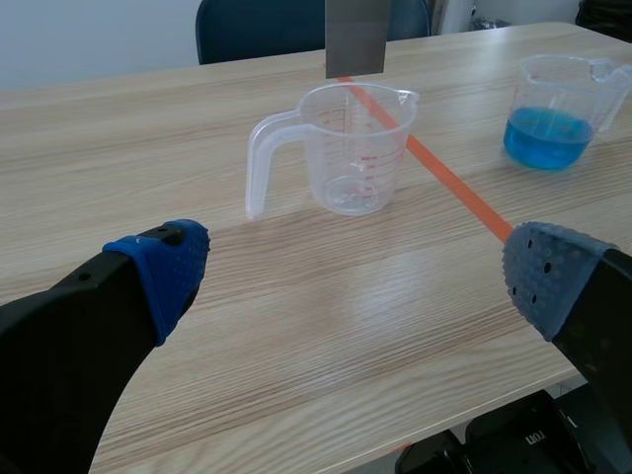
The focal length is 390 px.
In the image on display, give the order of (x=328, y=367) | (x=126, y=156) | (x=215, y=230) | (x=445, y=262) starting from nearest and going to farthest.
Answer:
(x=328, y=367)
(x=445, y=262)
(x=215, y=230)
(x=126, y=156)

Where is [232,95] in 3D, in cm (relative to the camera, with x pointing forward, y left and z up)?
(53.0, 11.9, 20.4)

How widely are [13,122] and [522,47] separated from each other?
2.581ft

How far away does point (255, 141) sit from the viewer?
0.979 ft

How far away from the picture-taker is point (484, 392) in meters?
0.229

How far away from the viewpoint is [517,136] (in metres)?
0.391

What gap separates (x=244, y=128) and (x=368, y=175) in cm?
22.0

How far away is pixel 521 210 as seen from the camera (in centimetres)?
35.1

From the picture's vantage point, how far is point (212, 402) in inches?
8.86

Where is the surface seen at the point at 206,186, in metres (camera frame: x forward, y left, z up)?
(0.378, 0.110, 0.057)

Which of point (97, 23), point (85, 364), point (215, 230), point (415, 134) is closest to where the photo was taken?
point (85, 364)

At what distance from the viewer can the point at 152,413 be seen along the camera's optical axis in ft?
0.723

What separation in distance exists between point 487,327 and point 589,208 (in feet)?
0.603

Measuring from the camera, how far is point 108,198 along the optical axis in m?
0.364

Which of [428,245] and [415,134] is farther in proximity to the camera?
[415,134]

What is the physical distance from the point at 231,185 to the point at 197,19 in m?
0.452

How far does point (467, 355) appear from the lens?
0.809 ft

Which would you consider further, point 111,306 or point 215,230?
point 215,230

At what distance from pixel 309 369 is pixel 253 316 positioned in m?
0.056

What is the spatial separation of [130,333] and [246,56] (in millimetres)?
716

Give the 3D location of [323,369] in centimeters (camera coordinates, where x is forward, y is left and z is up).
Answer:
(24.0, -0.2, -7.8)

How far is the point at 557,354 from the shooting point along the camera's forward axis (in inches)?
9.70

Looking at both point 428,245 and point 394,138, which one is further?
point 428,245
